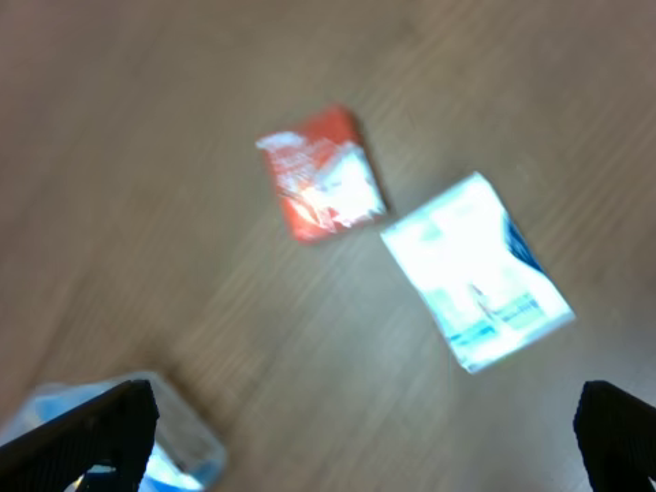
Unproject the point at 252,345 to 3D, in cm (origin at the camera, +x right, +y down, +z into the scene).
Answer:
(-6.3, 8.3, 37.7)

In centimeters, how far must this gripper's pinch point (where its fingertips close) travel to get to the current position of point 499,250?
22.3

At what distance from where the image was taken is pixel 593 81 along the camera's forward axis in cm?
30.3

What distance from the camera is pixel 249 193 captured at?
0.381 m

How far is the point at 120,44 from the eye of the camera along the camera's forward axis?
423 mm

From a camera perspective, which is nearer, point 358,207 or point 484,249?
point 484,249

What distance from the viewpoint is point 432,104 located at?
1.104ft

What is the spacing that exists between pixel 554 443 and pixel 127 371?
36.1cm

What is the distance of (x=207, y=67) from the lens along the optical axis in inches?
15.58

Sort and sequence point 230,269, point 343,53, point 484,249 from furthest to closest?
point 230,269 → point 343,53 → point 484,249

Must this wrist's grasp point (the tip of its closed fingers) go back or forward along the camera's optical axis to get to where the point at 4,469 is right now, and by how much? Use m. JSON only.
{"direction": "back", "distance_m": 0.032}

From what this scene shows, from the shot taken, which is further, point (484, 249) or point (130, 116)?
point (130, 116)

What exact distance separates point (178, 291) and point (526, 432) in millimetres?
304

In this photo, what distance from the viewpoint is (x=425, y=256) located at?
299mm

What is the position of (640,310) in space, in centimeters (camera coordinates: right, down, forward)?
(21.7, 4.5, 29.1)

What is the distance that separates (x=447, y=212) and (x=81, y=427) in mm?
258

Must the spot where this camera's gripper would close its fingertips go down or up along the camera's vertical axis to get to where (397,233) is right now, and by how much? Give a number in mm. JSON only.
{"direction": "up", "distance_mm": 43}

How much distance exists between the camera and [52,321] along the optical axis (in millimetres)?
440

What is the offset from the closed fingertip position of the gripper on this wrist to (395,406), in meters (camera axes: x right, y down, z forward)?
(0.046, 0.090, 0.246)

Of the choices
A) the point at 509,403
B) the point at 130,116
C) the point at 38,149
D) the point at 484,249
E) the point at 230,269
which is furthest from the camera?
the point at 38,149

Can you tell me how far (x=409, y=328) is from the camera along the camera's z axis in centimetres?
33.9

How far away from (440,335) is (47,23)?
1.556 feet

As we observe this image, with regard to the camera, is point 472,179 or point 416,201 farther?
point 416,201

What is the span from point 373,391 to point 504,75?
261 mm

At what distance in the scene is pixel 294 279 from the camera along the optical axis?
14.45 inches

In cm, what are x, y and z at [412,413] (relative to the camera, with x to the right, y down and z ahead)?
(6.5, 12.9, 33.7)

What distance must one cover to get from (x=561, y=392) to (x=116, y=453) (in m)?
0.309
